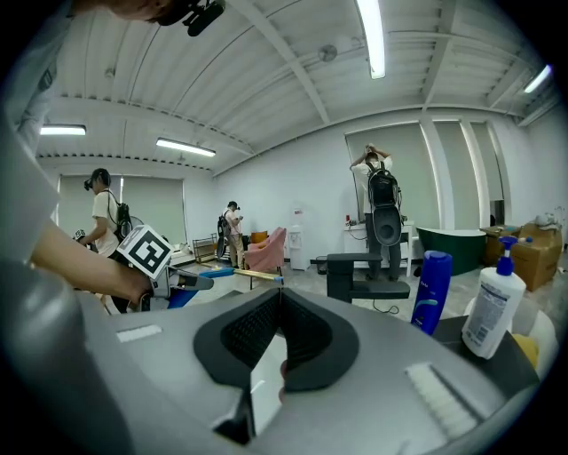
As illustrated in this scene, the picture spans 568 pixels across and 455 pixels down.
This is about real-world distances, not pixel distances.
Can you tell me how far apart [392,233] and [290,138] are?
2.468 metres

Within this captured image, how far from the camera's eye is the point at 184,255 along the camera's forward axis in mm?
3193

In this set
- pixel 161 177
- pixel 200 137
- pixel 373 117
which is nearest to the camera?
pixel 373 117

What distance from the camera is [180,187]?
330.3 centimetres

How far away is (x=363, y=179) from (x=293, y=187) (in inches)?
59.23

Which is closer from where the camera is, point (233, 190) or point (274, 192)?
point (274, 192)

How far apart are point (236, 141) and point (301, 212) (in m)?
2.067

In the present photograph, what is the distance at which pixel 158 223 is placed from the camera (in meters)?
2.808

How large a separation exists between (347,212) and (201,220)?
12.834 feet

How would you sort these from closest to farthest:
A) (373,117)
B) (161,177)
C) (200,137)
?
(373,117), (200,137), (161,177)

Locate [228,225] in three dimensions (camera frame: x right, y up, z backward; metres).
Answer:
(-1.101, -0.025, -2.598)

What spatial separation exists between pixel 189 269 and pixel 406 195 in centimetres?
476.6

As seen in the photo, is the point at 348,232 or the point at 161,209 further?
the point at 161,209

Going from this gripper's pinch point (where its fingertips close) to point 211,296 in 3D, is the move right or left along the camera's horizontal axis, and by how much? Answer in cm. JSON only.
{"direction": "left", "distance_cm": 101.3}

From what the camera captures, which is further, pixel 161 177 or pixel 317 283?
pixel 161 177

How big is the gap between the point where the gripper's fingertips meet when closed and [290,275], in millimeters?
2283

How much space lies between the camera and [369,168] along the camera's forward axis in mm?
1404

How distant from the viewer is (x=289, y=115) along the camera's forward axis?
2.019 m

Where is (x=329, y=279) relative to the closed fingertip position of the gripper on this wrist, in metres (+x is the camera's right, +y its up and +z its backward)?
(0.095, -0.051, -0.129)

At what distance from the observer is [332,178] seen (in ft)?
7.712

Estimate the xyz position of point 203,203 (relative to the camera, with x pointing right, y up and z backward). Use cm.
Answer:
(-245.7, 62.1, -378.9)

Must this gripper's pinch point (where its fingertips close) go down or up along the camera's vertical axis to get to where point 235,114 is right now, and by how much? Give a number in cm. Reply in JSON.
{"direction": "up", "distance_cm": 188.7}

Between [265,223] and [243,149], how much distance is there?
178.0 centimetres

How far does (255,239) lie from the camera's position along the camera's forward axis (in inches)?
122.10

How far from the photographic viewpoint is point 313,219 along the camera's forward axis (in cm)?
259.4

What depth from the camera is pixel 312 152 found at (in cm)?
248.0

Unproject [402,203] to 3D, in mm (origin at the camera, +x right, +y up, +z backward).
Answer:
(2051, 345, -1856)
